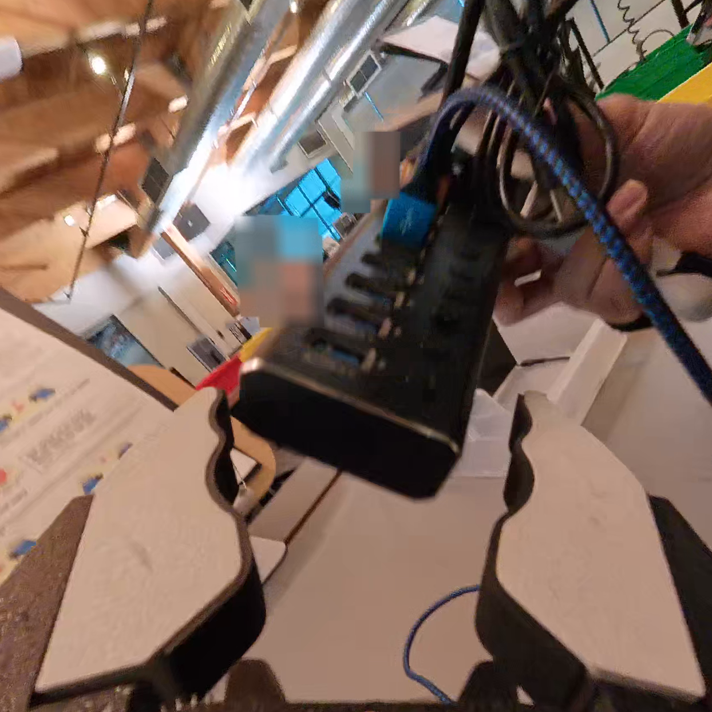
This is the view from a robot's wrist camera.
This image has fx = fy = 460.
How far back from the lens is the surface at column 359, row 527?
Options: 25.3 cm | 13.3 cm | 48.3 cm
48.3 cm
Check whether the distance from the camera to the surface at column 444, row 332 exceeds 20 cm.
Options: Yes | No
No
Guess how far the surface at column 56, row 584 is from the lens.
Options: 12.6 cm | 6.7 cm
6.7 cm
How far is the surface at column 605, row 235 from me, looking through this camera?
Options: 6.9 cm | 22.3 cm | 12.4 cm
12.4 cm
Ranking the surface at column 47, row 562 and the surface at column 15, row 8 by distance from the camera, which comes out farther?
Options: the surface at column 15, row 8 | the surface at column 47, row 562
the surface at column 15, row 8
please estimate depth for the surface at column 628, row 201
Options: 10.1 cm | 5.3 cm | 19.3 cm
19.3 cm
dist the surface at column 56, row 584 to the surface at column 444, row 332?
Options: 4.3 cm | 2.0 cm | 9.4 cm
9.4 cm
